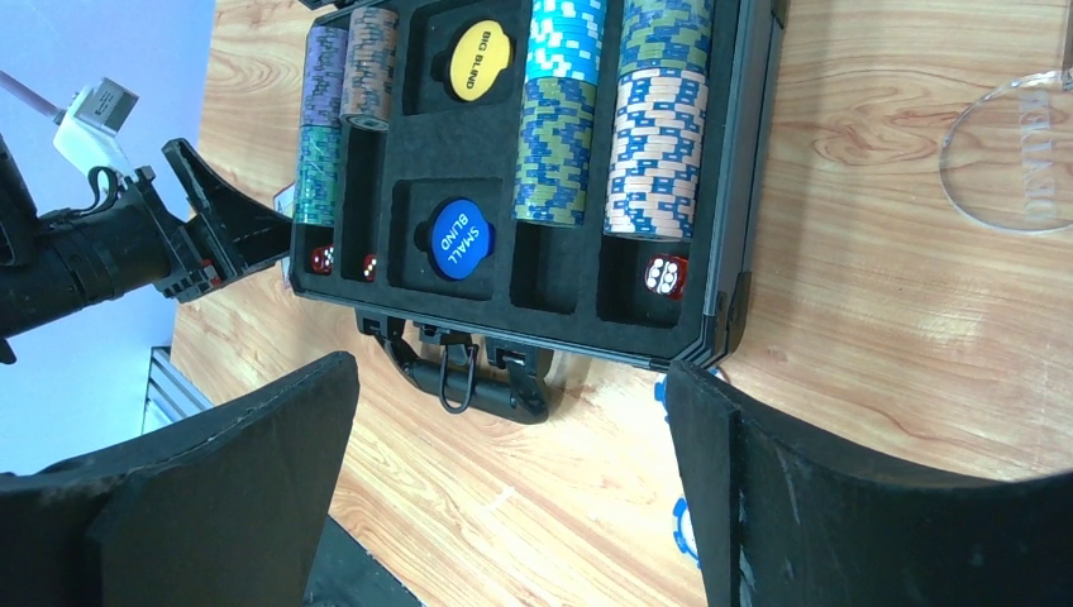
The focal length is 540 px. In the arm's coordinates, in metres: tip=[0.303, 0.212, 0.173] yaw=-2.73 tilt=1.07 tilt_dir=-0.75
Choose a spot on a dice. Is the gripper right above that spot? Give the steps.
Dice: at (664, 272)
Going straight down, the gripper lands at: (707, 348)
Error right in the image ~ -0.001 m
Error up in the image ~ 0.035 m
Image right, in the arm's axes = (cos(yaw), sin(yaw)) = (cos(-2.73), sin(-2.73)) = (-0.916, -0.400)
Image up, in the arm's axes = (-sin(yaw), cos(yaw)) = (0.400, -0.916)
Move = error right * image right + error up * image up = -0.001 * (-0.916, -0.400) + 0.035 * (0.400, -0.916) = (0.015, -0.032) m
Target = tip + move = (0.303, 0.212) + (0.015, -0.032) = (0.318, 0.180) m
Distance to move = sqrt(0.015**2 + (-0.032)**2) = 0.035 m
Lined up (within 0.02 m)? 0.035 >= 0.02, so no
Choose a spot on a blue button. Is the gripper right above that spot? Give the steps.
Blue button: at (459, 245)
Going straight down, the gripper lands at: (707, 348)
Error right in the image ~ -0.136 m
Error up in the image ~ 0.063 m
Image right, in the arm's axes = (cos(yaw), sin(yaw)) = (cos(-2.73), sin(-2.73)) = (-0.916, -0.400)
Image up, in the arm's axes = (-sin(yaw), cos(yaw)) = (0.400, -0.916)
Move = error right * image right + error up * image up = -0.136 * (-0.916, -0.400) + 0.063 * (0.400, -0.916) = (0.150, -0.003) m
Target = tip + move = (0.303, 0.212) + (0.150, -0.003) = (0.453, 0.209) m
Distance to move = sqrt(0.150**2 + (-0.003)**2) = 0.150 m
Lined up (within 0.02 m)? 0.150 >= 0.02, so no
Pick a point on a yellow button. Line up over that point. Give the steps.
Yellow button: at (482, 51)
Going straight down, the gripper lands at: (707, 348)
Error right in the image ~ -0.116 m
Error up in the image ~ 0.177 m
Image right, in the arm's axes = (cos(yaw), sin(yaw)) = (cos(-2.73), sin(-2.73)) = (-0.916, -0.400)
Image up, in the arm's axes = (-sin(yaw), cos(yaw)) = (0.400, -0.916)
Move = error right * image right + error up * image up = -0.116 * (-0.916, -0.400) + 0.177 * (0.400, -0.916) = (0.177, -0.116) m
Target = tip + move = (0.303, 0.212) + (0.177, -0.116) = (0.480, 0.096) m
Distance to move = sqrt(0.177**2 + (-0.116)**2) = 0.212 m
Lined up already (within 0.02 m)? 0.212 >= 0.02, so no
